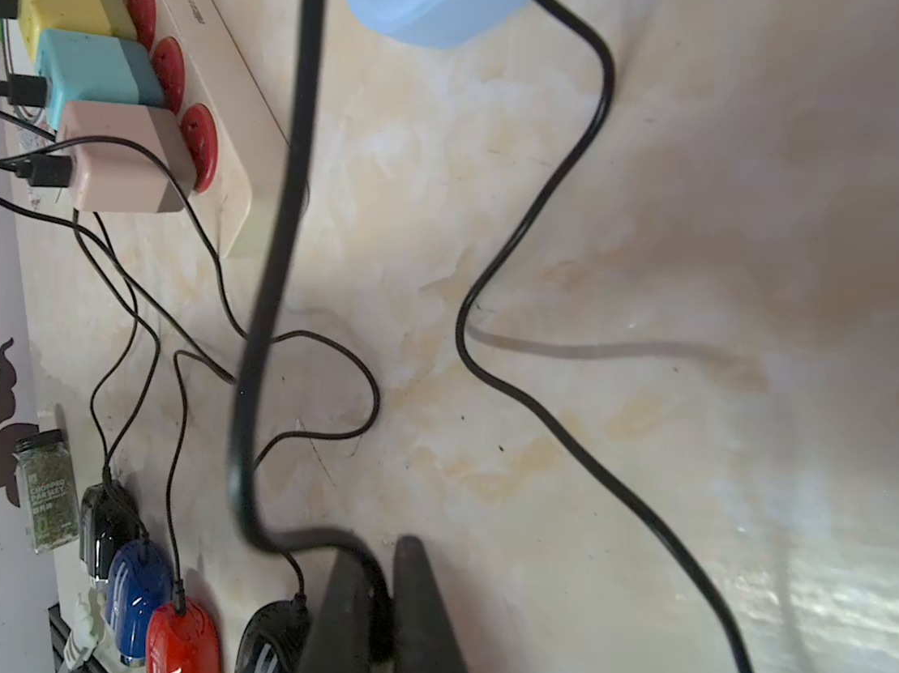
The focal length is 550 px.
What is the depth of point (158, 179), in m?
0.227
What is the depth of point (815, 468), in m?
0.117
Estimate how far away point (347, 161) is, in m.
0.222
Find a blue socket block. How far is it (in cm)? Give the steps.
Location: (92, 68)
Edge pixels: (47, 79), (149, 58)
Size in pixels = sqrt((149 - 47)^2 + (79 - 58)^2) = 104 px
Real size: about 4.7 cm
Distance = focal length * real size / size in pixels = 550 * 4.7 / 104 = 24.9 cm
